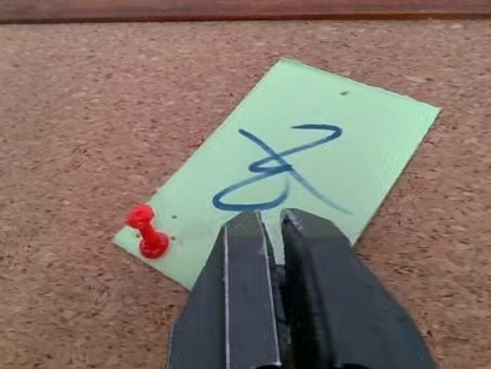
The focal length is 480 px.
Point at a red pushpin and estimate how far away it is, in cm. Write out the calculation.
Position in the image: (149, 230)
Opposite edges: (133, 207), (162, 256)
Size in the image = sqrt((162 - 133)^2 + (256 - 207)^2) = 57 px
Real size: about 1.4 cm
Depth = focal length * real size / size in the image = 480 * 1.4 / 57 = 11.8 cm
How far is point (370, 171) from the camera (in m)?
0.124
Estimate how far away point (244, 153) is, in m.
0.135
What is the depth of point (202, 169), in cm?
13.3
